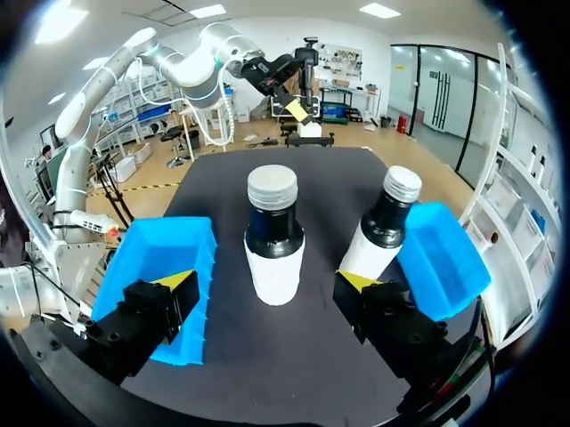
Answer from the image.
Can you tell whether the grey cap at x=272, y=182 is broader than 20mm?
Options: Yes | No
Yes
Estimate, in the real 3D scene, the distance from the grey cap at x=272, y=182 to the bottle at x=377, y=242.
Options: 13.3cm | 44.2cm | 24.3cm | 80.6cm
13.3cm
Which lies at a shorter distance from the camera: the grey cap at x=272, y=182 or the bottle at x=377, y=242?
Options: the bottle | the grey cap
the grey cap
